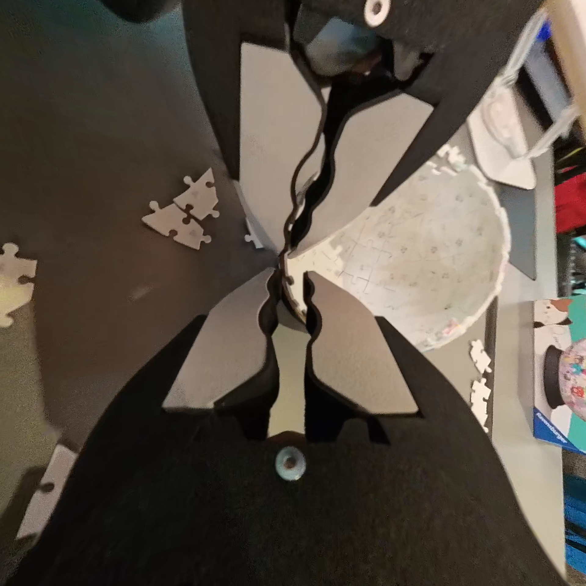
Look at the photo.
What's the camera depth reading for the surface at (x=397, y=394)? It's roughly 67 millimeters from the lens.
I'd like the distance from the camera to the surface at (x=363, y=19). About 62 millimeters from the camera.
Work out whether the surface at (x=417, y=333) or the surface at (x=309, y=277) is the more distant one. The surface at (x=417, y=333) is farther.
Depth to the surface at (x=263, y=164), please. 93 millimeters or so.
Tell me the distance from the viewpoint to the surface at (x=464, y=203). Close to 151 millimeters.
